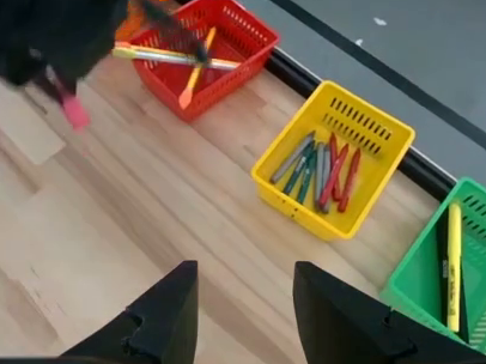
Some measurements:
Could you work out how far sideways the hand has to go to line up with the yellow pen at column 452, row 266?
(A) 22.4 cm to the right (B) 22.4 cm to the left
A
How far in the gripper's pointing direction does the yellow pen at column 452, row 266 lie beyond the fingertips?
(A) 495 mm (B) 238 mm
B
